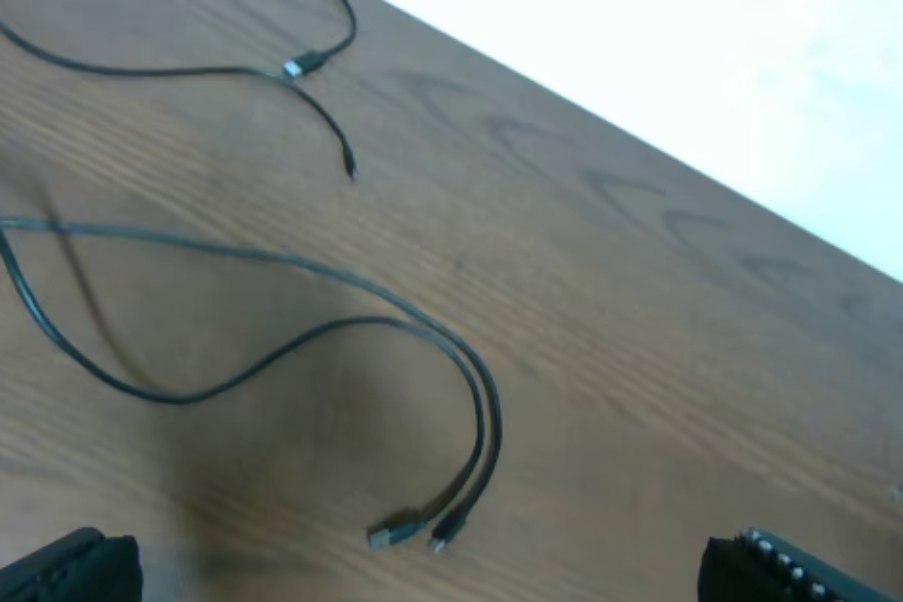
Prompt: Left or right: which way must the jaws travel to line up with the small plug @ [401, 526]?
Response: Left for the small plug @ [401, 526].

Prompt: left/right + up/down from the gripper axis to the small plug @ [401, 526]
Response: Shift 0.5 inches left and 7.6 inches down.

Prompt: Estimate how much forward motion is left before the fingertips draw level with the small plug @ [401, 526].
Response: Estimated 8.7 inches.

